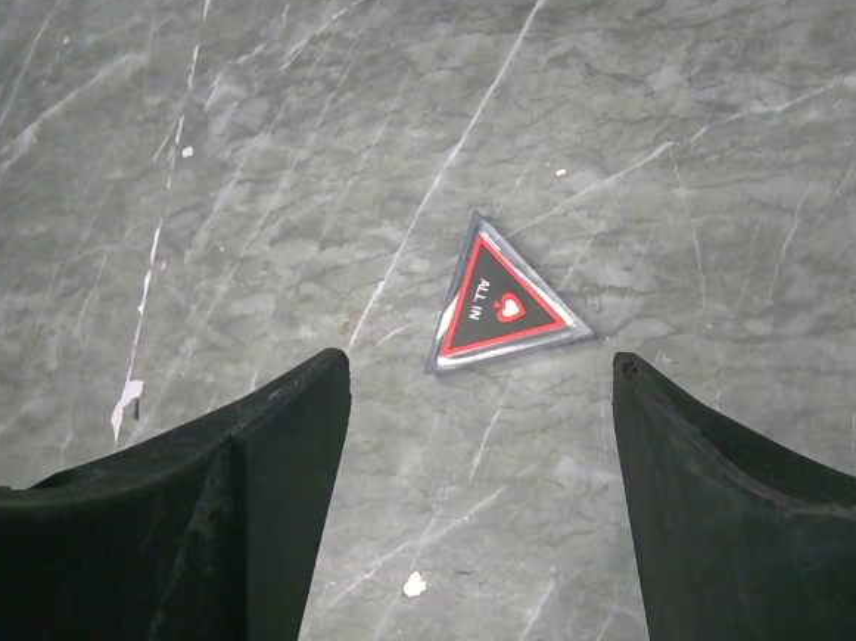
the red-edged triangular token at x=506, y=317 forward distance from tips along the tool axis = 7.9cm
